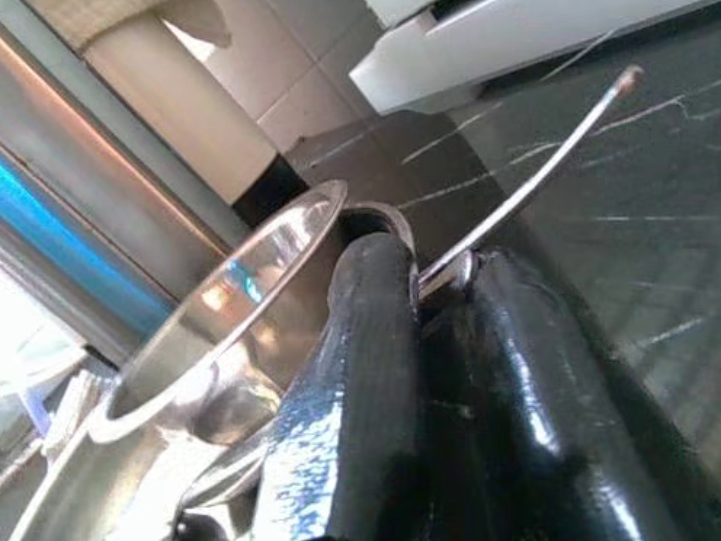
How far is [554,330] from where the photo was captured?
0.219 ft

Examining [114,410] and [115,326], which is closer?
[114,410]

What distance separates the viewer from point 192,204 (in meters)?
0.299

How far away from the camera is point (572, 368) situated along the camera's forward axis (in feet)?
0.201

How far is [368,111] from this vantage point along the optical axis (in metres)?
0.612

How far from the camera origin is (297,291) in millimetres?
153

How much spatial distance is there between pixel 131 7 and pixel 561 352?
38.8 centimetres

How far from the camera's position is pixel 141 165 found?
0.284m

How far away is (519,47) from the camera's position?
34.1cm

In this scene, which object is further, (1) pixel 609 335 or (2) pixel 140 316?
(2) pixel 140 316

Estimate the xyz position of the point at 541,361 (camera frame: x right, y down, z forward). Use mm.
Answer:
(20, 10, 63)

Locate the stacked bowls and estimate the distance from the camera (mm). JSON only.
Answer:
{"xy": [185, 400], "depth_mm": 173}

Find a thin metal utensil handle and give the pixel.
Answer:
(532, 183)

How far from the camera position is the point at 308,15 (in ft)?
1.866

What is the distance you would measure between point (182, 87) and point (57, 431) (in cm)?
23.3

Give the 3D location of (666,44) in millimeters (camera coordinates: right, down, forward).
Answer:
(127, -94, 229)

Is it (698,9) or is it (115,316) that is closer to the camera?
(698,9)

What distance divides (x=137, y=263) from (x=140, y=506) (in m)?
0.133

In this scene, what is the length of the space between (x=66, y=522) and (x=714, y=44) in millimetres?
295
